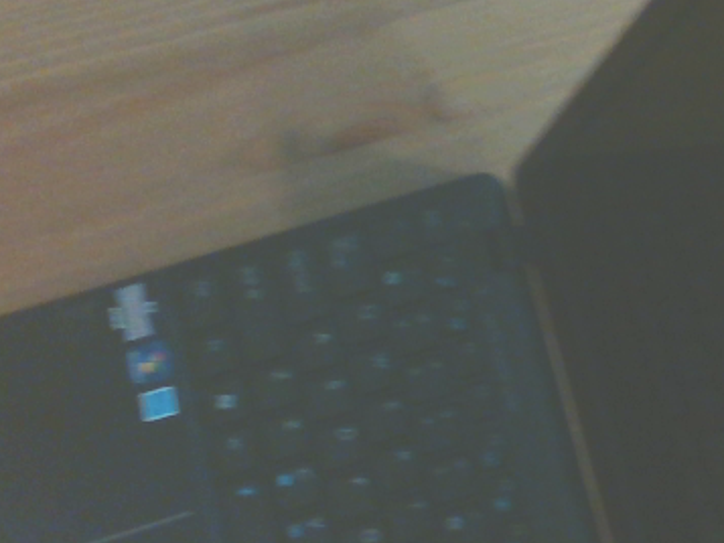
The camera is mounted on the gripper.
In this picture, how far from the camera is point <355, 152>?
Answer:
Approx. 347 mm
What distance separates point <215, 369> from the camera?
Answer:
Approx. 325 mm
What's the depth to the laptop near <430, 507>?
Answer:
Approx. 316 mm
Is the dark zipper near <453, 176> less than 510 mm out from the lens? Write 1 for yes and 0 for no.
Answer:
Not in the image
